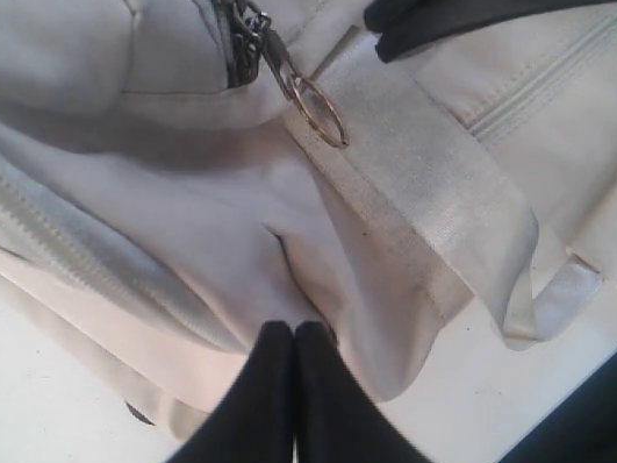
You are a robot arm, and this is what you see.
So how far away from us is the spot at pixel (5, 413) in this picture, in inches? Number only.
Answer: 10.0
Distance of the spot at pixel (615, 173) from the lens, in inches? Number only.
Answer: 10.4
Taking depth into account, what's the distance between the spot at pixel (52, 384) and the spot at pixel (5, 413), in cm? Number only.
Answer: 2.3
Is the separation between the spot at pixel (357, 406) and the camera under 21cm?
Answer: Yes.
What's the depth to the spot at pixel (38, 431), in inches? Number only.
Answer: 10.0
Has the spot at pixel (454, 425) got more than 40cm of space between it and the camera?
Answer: No.
